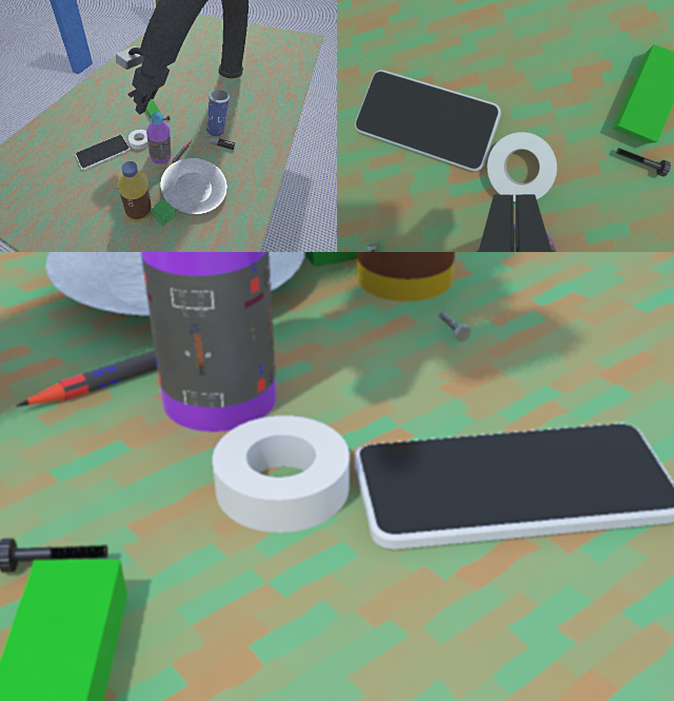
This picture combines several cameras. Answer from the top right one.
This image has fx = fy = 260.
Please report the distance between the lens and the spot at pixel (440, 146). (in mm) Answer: 252 mm
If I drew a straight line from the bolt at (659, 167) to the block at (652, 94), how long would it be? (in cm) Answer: 6.4 cm
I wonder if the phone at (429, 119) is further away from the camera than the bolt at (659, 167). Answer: Yes
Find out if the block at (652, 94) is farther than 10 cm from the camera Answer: Yes
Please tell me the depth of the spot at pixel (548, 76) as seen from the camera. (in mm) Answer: 256 mm
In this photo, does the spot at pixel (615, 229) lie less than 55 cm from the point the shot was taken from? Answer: Yes
